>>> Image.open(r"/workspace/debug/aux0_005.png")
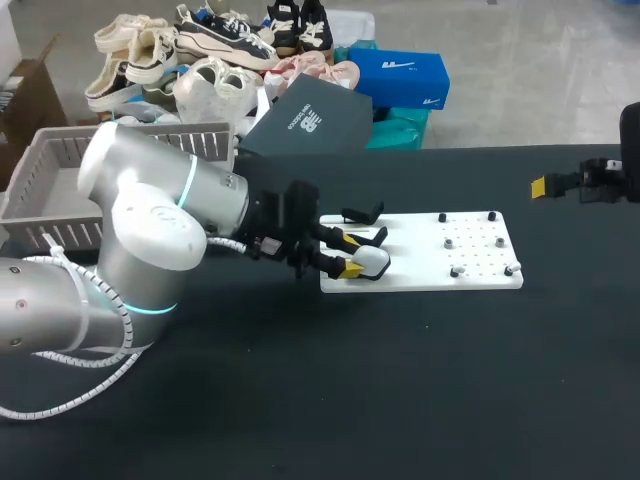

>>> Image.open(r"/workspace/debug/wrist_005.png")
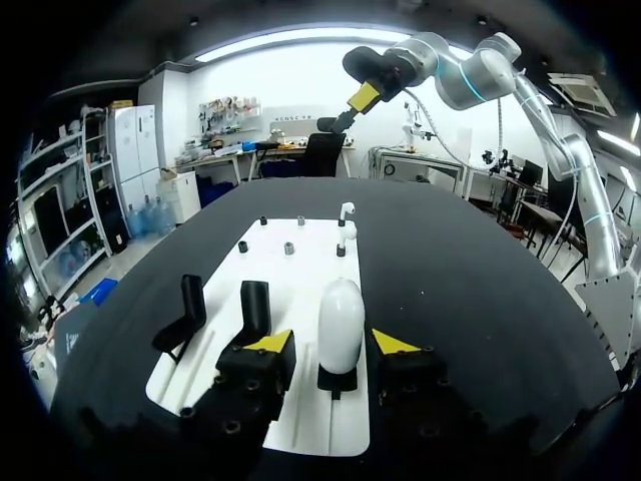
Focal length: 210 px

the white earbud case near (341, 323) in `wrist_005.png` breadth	22mm
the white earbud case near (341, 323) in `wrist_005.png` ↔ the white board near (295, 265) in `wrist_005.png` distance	142mm
